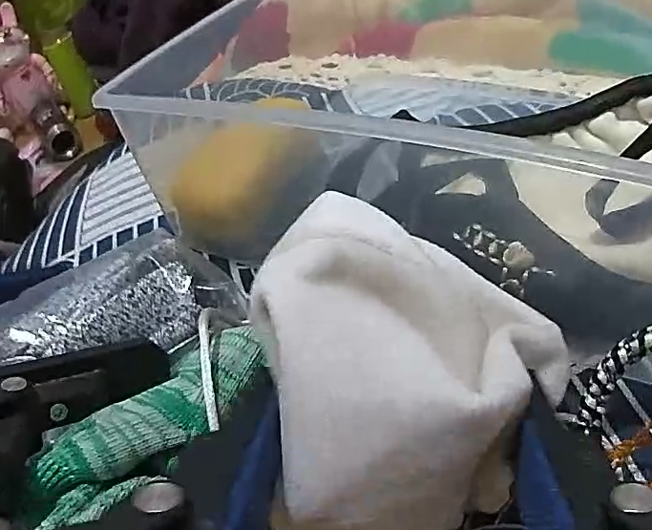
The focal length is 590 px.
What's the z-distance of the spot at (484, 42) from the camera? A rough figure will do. 283 millimetres
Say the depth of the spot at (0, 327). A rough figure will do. 169 millimetres
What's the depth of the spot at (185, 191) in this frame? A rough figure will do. 202 millimetres
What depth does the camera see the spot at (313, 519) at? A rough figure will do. 104 millimetres
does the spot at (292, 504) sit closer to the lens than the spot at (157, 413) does yes
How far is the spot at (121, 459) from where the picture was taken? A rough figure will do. 122 millimetres
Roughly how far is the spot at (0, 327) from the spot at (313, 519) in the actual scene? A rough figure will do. 124 millimetres
